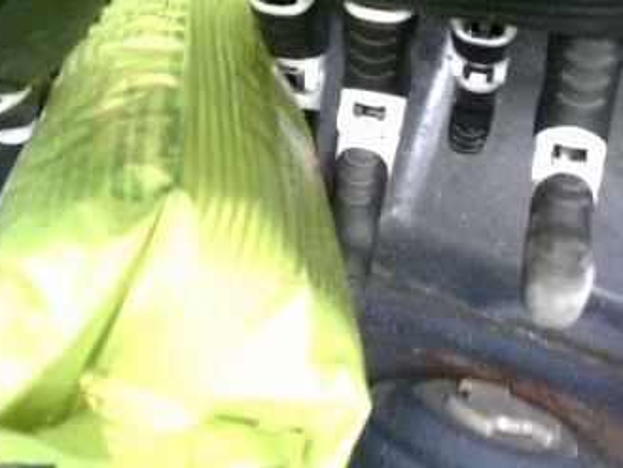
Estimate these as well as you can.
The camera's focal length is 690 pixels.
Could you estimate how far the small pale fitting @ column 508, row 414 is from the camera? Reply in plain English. 0.195 metres, roughly.
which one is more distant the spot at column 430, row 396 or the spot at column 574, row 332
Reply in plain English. The spot at column 574, row 332, it's more distant.
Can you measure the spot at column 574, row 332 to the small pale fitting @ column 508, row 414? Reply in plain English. Around 0.140 metres.
